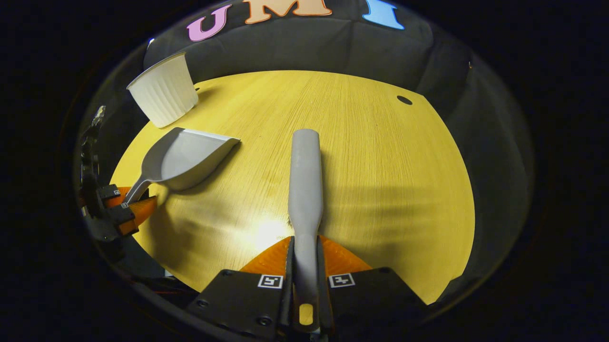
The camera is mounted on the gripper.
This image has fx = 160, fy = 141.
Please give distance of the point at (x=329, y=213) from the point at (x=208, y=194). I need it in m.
Close to 0.174 m.
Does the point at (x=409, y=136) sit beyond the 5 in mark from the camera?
yep
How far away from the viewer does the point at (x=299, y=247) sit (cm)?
The point at (x=299, y=247) sits about 10.5 cm away.
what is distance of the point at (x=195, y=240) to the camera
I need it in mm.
Looks like 146 mm.
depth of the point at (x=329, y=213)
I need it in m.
Its depth is about 0.170 m.
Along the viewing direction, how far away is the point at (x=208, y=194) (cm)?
Roughly 19.4 cm from the viewpoint.
